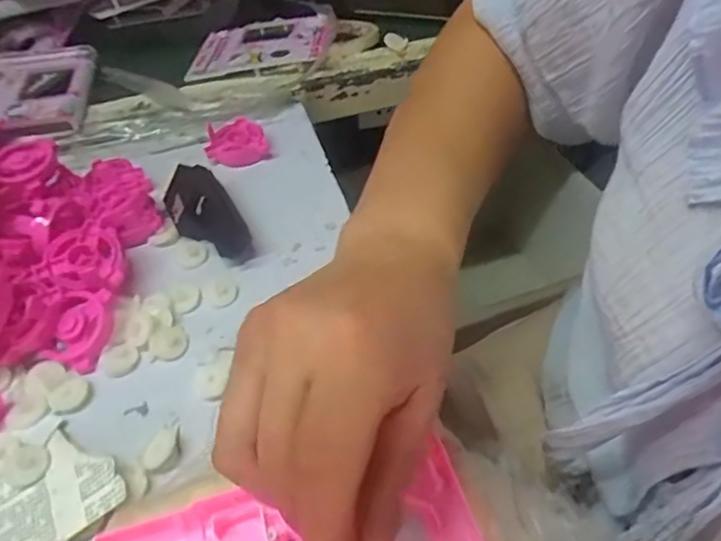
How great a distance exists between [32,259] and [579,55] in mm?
382

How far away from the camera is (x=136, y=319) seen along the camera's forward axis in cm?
37.0

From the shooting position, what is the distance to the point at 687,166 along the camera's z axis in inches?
8.67

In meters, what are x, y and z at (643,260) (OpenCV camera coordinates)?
(0.120, -0.004, 0.240)

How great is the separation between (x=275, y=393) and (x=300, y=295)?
1.36 inches

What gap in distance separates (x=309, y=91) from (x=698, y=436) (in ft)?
1.51

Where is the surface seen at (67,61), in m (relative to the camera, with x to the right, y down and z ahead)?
(-0.300, -0.215, 0.578)

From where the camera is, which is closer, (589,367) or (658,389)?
(658,389)

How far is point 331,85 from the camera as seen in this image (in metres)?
0.57

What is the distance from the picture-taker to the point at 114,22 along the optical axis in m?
0.64

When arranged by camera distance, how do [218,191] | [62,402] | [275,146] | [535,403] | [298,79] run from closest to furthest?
[62,402] < [535,403] < [218,191] < [275,146] < [298,79]

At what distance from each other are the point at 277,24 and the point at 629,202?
0.51 m

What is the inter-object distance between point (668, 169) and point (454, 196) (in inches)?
3.43

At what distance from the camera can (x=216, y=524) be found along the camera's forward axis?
0.837ft

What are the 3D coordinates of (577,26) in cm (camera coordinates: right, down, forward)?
(10.5, -11.9, 27.4)

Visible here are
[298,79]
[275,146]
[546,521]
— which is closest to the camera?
[546,521]

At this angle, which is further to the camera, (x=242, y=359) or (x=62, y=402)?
(x=62, y=402)

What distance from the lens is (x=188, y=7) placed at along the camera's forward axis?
669mm

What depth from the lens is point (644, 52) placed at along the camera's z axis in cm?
25.2

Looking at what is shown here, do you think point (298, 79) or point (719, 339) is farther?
point (298, 79)

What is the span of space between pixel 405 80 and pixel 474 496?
1.468 ft

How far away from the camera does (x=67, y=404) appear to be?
34.3 cm

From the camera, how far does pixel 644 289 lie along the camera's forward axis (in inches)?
9.40
